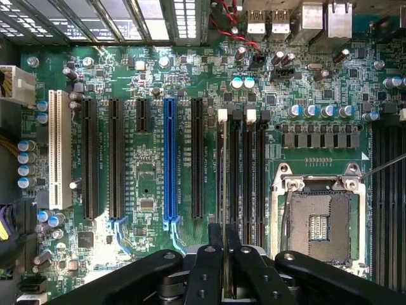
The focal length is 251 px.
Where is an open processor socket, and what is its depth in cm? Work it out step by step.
Pixel: (317, 221)
Endpoints: (271, 219), (366, 219)
Size in the image = 366 - 271 = 95 px
Real size ≈ 7.6 cm
Depth = focal length × real size / size in the image = 251 × 7.6 / 95 = 20.1 cm
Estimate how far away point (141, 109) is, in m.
0.183
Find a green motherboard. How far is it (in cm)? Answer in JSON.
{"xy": [147, 158], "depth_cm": 19.3}
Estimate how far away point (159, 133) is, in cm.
19.3
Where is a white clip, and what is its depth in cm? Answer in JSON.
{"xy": [221, 115], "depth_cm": 17.6}
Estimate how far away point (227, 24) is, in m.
0.181
